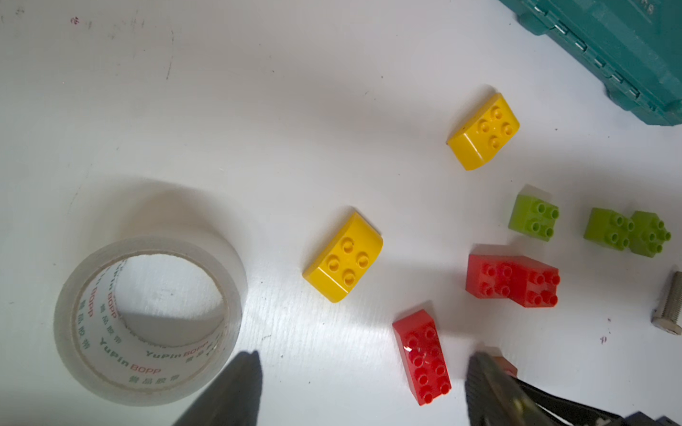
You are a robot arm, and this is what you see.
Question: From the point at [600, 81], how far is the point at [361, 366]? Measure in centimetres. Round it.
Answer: 34 cm.

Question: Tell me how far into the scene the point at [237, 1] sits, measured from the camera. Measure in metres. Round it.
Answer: 0.22 m.

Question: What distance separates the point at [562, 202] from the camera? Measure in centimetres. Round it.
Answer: 30 cm.

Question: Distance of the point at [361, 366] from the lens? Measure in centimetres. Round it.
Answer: 28 cm.

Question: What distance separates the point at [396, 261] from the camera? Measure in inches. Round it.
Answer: 11 in.

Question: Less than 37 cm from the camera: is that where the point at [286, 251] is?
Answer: Yes.

